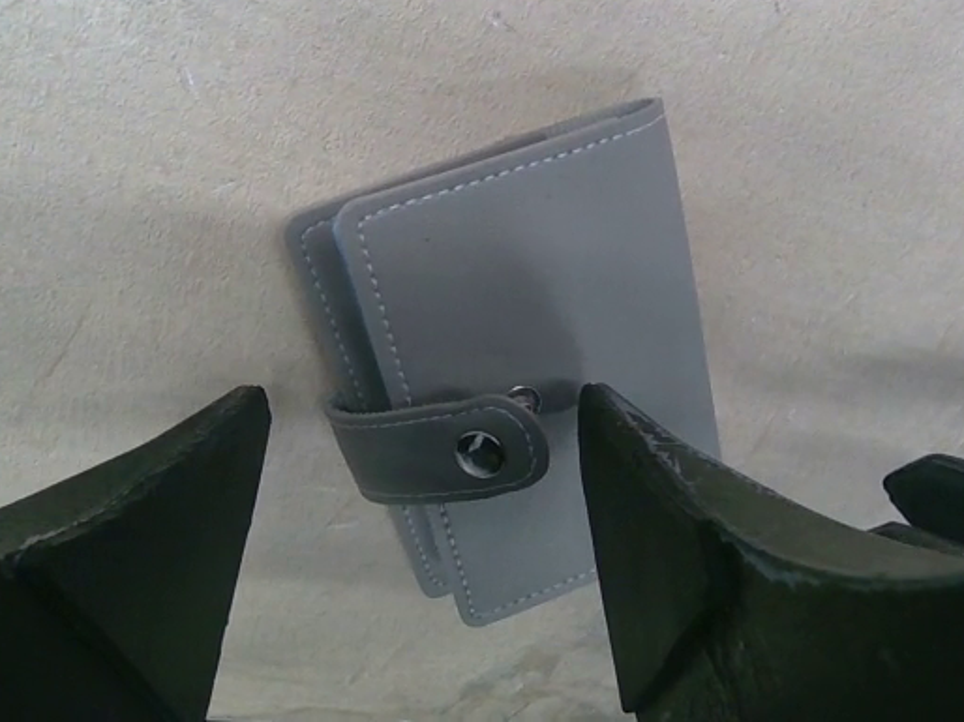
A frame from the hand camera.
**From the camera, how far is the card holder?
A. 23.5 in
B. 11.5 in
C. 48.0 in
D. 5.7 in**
D.

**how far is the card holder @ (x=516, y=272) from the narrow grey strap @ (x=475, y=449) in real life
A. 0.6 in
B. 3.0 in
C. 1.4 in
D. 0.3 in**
C.

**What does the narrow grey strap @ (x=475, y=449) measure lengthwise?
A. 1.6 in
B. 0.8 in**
A.

